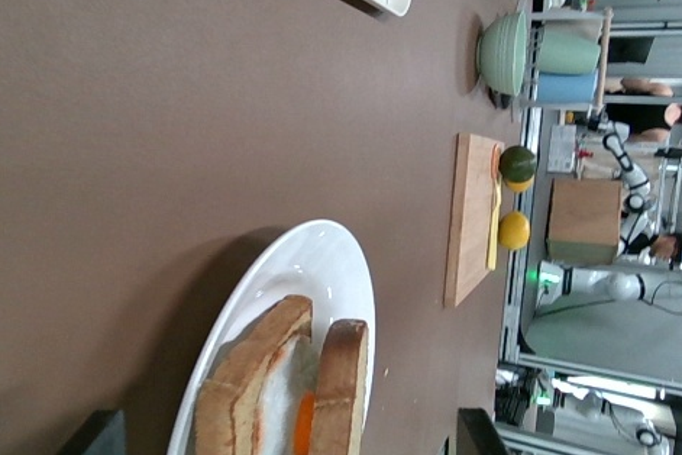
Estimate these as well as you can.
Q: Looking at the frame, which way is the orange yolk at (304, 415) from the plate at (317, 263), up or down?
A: Down
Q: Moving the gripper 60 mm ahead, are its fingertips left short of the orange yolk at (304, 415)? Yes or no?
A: Yes
